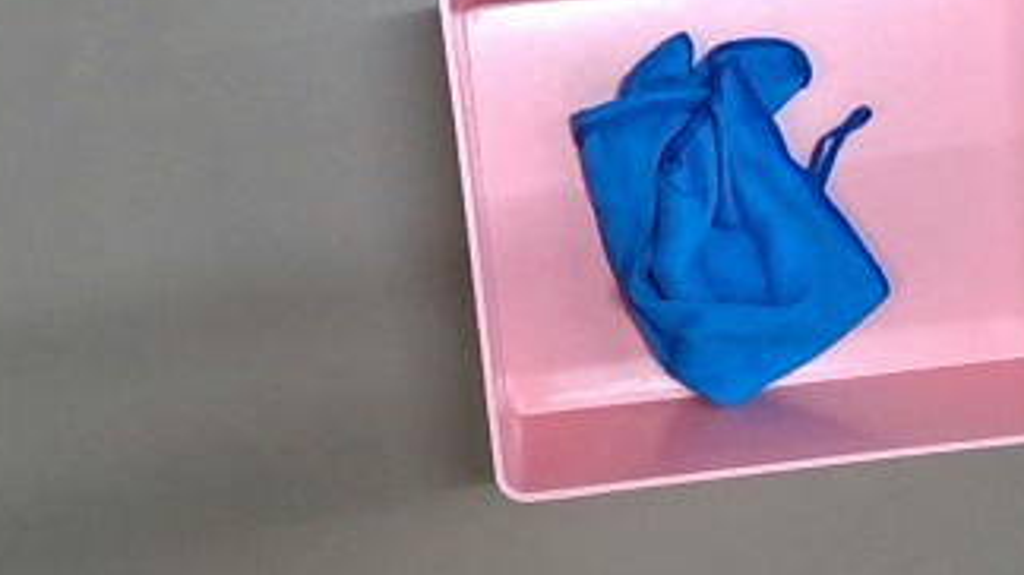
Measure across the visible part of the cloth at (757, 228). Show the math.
True size ~ 18.0 cm
Edges: (673, 36), (814, 358)
Size in the image = sqrt((814 - 673)**2 + (358 - 36)**2) = 352 px
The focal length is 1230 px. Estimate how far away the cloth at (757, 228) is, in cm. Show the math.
Depth = focal length * true size / size in the image = 1230 * 18.0 / 352 = 62.9 cm
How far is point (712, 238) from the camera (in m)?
0.616
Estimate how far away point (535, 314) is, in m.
0.647
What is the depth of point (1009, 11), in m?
0.620
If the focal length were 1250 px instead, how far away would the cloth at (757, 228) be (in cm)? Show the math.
Depth = focal length * true size / size in the image = 1250 * 18.0 / 352 = 63.9 cm
